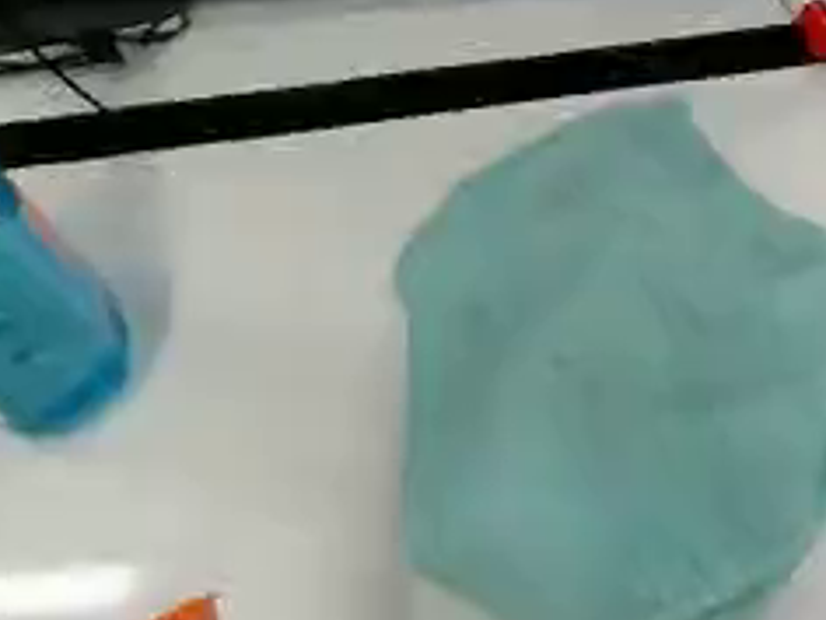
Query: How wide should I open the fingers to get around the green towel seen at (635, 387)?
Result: ~20.9 cm
